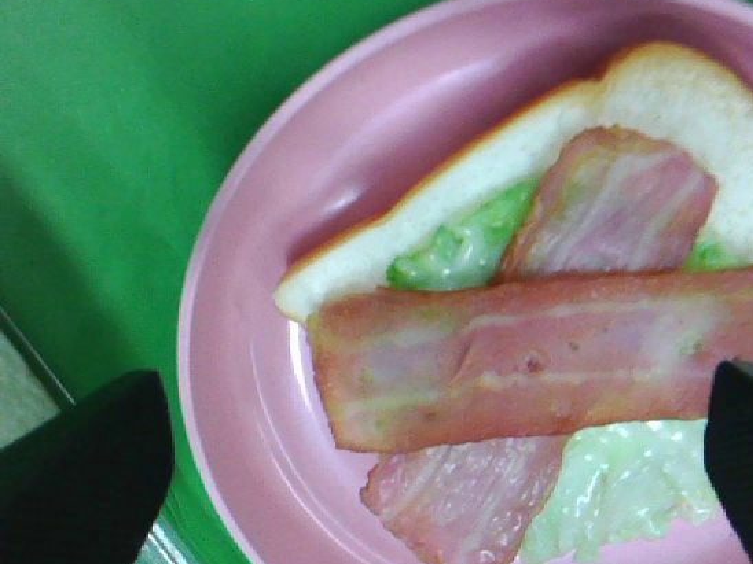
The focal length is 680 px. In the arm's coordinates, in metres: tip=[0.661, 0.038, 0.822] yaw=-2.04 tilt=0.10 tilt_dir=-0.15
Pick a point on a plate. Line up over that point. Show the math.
Plate: pixel (429, 81)
Spot straight below the gripper: (440, 297)
Offset right in the image ≈ -0.004 m
Offset up in the image ≈ 0.055 m
Image right, in the arm's axes = (cos(yaw), sin(yaw)) = (cos(-2.04), sin(-2.04)) = (-0.452, -0.892)
Image up, in the arm's axes = (-sin(yaw), cos(yaw)) = (0.892, -0.452)
Move = offset right × image right + offset up × image up = -0.004 × (-0.452, -0.892) + 0.055 × (0.892, -0.452) = (0.051, -0.021) m
Target = tip + move = (0.661, 0.038) + (0.051, -0.021) = (0.712, 0.017) m
Length of the move = √(0.051² + (-0.021)²) = 0.055 m
Lined up before moving (within 0.02 m)? 0.055 ≥ 0.02, so no
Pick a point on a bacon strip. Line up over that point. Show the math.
Bacon strip: pixel (551, 356)
Spot straight below the gripper: (440, 297)
Offset right in the image ≈ 0.030 m
Offset up in the image ≈ -0.014 m
Image right, in the arm's axes = (cos(yaw), sin(yaw)) = (cos(-2.04), sin(-2.04)) = (-0.452, -0.892)
Image up, in the arm's axes = (-sin(yaw), cos(yaw)) = (0.892, -0.452)
Move = offset right × image right + offset up × image up = 0.030 × (-0.452, -0.892) + (-0.014) × (0.892, -0.452) = (-0.026, -0.020) m
Target = tip + move = (0.661, 0.038) + (-0.026, -0.020) = (0.635, 0.018) m
Length of the move = √((-0.026)² + (-0.020)²) = 0.033 m
Lined up before moving (within 0.02 m)? 0.033 ≥ 0.02, so no
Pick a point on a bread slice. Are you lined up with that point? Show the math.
Bread slice: pixel (667, 91)
Spot straight below the gripper: (440, 297)
Offset right in the image ≈ 0.054 m
Offset up in the image ≈ 0.054 m
Image right, in the arm's axes = (cos(yaw), sin(yaw)) = (cos(-2.04), sin(-2.04)) = (-0.452, -0.892)
Image up, in the arm's axes = (-sin(yaw), cos(yaw)) = (0.892, -0.452)
Move = offset right × image right + offset up × image up = 0.054 × (-0.452, -0.892) + 0.054 × (0.892, -0.452) = (0.024, -0.073) m
Target = tip + move = (0.661, 0.038) + (0.024, -0.073) = (0.685, -0.035) m
Length of the move = √(0.024² + (-0.073)²) = 0.077 m
Lined up (within 0.02 m)? 0.077 ≥ 0.02, so no
